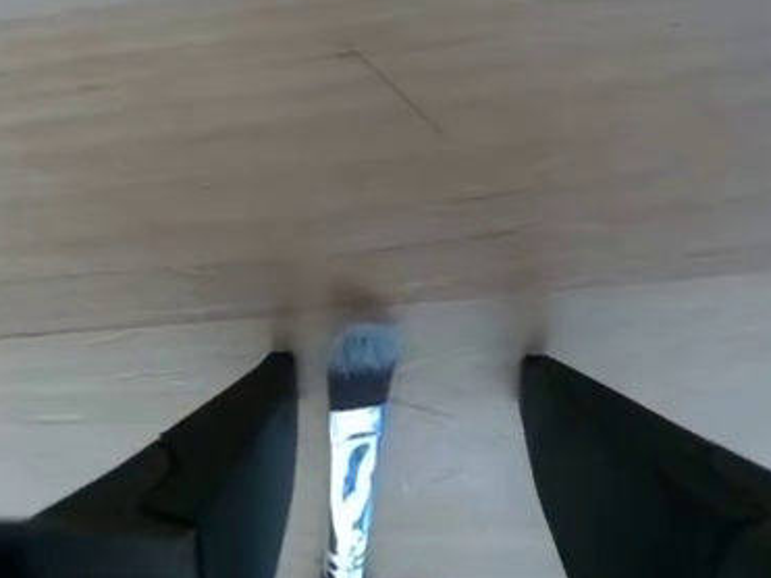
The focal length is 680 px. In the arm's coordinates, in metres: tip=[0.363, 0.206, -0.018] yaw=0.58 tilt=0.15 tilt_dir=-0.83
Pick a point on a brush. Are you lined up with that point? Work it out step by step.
Brush: pixel (366, 354)
Going straight down, the gripper lands at: (422, 384)
Gap right in the image ≈ -0.010 m
Gap up in the image ≈ 0.011 m
Image right, in the arm's axes = (cos(yaw), sin(yaw)) = (cos(0.58), sin(0.58)) = (0.836, 0.548)
Image up, in the arm's axes = (-sin(yaw), cos(yaw)) = (-0.548, 0.836)
Move = gap right · image right + gap up · image up = -0.010 · (0.836, 0.548) + 0.011 · (-0.548, 0.836) = (-0.014, 0.004) m
New position = tip + move = (0.363, 0.206) + (-0.014, 0.004) = (0.349, 0.210) m
Length of the move = √((-0.014)² + 0.004²) = 0.015 m
Lined up (within 0.02 m)? 0.015 < 0.02, so yes
